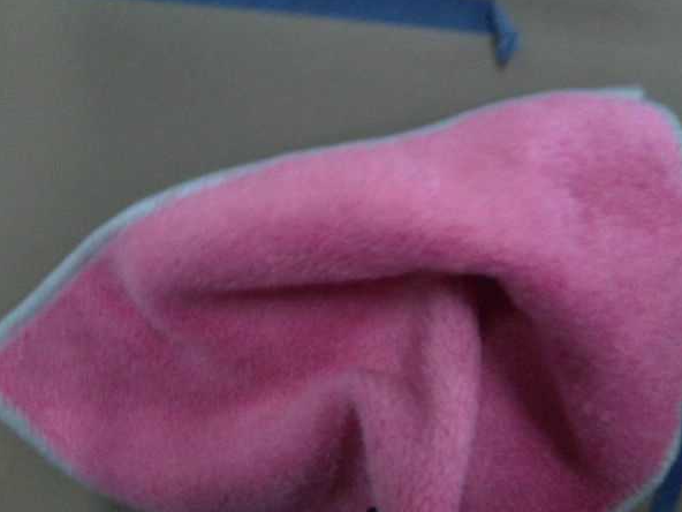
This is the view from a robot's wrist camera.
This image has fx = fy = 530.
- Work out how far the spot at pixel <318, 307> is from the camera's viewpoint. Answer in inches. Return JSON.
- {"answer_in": 5.7}
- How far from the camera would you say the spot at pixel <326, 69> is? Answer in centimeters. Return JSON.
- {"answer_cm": 14.7}
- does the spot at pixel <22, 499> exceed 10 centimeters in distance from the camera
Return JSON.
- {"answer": true}
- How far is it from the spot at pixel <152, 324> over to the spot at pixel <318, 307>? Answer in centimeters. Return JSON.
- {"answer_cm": 4.9}
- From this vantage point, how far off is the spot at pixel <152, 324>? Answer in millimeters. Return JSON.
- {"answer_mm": 154}
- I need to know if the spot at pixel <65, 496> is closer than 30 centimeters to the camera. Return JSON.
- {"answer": true}
